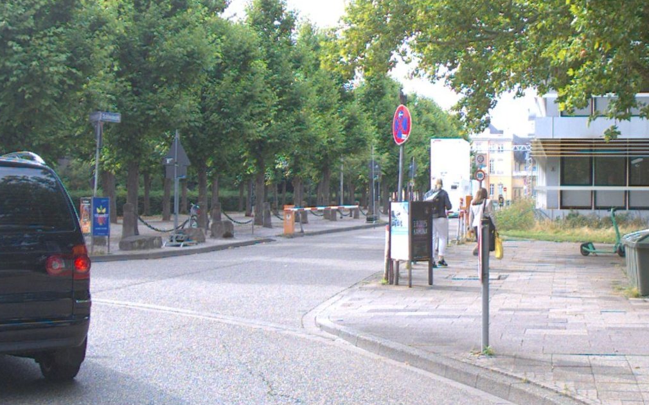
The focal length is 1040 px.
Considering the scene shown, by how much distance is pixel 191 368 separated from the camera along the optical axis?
8.92 metres

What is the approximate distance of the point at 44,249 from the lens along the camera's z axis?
24.1 ft

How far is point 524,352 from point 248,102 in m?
31.2

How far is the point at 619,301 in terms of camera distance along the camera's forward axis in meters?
13.2

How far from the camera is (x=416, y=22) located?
2589 centimetres

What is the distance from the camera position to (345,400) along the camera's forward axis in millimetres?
7491

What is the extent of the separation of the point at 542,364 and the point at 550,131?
35656mm

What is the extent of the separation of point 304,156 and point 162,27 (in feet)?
71.8

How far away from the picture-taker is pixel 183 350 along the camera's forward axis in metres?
9.85

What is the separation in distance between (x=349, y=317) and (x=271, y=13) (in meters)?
35.7

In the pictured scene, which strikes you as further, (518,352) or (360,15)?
(360,15)

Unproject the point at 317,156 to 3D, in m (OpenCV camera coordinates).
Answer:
(-0.41, -2.46, 59.00)

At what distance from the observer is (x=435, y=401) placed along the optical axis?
742cm

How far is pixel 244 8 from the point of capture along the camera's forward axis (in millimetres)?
46829

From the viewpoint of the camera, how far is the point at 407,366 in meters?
8.98

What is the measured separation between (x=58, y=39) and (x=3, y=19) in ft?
8.50

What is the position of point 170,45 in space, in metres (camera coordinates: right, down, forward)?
(-4.66, -4.52, 31.67)

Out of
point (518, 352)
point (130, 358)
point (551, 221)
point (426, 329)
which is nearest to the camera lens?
point (518, 352)

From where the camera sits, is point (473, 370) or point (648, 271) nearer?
point (473, 370)

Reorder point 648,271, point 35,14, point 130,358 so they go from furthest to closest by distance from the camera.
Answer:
point 35,14, point 648,271, point 130,358

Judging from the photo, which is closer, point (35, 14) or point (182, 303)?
point (182, 303)

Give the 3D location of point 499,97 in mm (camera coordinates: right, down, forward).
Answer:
(5187, -2983, 30455)

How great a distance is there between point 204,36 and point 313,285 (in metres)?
17.1
